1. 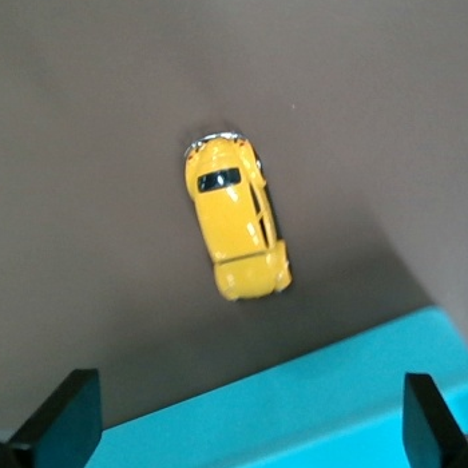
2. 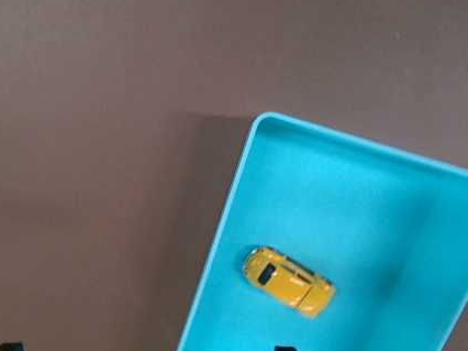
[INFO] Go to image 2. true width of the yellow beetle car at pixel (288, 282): 5 centimetres
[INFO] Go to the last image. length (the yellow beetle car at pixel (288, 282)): 10 centimetres
